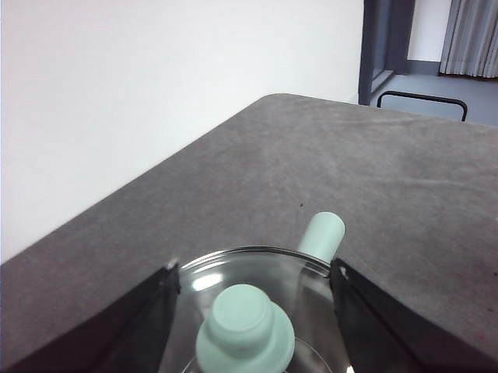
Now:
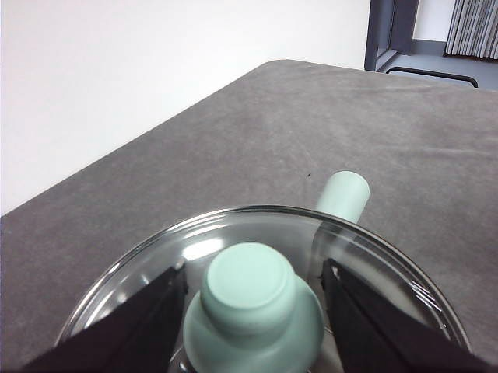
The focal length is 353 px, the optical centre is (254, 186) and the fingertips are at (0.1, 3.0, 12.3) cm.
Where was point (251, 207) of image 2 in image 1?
[248, 248]
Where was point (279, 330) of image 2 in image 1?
[261, 346]
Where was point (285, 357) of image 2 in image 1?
[266, 364]
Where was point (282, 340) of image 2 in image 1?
[263, 352]
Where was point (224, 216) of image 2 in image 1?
[227, 255]
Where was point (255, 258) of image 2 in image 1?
[244, 296]
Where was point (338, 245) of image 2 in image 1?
[313, 278]
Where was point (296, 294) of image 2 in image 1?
[275, 321]
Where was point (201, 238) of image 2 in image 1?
[206, 272]
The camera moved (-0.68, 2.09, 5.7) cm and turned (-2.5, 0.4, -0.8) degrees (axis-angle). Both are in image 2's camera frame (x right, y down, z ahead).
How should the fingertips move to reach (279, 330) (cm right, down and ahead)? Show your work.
Same point in image 1: (261, 346)
Lens distortion: small
Corrected for the turn = (261, 346) rotated by (2.5, -0.4, 0.8) degrees = (256, 328)
Shift in x = 256 - 279 = -23 px
Pixels from centre = 256 - 254 = 2 px
Depth = (focal length * move right - pixels from centre * move ahead) / shift = (353 * (-0.68) - 2 * 5.7) / (-23) = (-240.04 - 11.4) / (-23) = -251.44 / (-23) = 10.9 cm
Right of the camera = (x - centre x) * depth / focal length = (279 - 254) * 10.9 / 353 = 0.8 cm
Down from the camera = (y - centre y) * depth / focal length = (330 - 186) * 10.9 / 353 = 4.4 cm
Offset = (right, down, depth) - fingertips = (0.8, 4.4, 10.9) - (0.1, 3.0, 12.3) = (0.7, 1.4, -1.4) cm
Between the fingers? yes
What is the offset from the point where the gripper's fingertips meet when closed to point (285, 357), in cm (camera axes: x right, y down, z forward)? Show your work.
Same point in image 1: (266, 364)
Lens distortion: small
Corrected for the turn = (266, 364) rotated by (2.5, -0.4, 0.8) degrees = (261, 345)
Shift in x = 261 - 285 = -24 px
Pixels from centre = 261 - 254 = 7 px
Depth = (focal length * move right - pixels from centre * move ahead) / shift = (353 * (-0.68) - 7 * 5.7) / (-24) = (-240.04 - 39.9) / (-24) = -279.94 / (-24) = 11.7 cm
Right of the camera = (x - centre x) * depth / focal length = (285 - 254) * 11.7 / 353 = 1.0 cm
Down from the camera = (y - centre y) * depth / focal length = (357 - 186) * 11.7 / 353 = 5.7 cm
Offset = (right, down, depth) - fingertips = (1.0, 5.7, 11.7) - (0.1, 3.0, 12.3) = (0.9, 2.7, -0.6) cm
Between the fingers? no
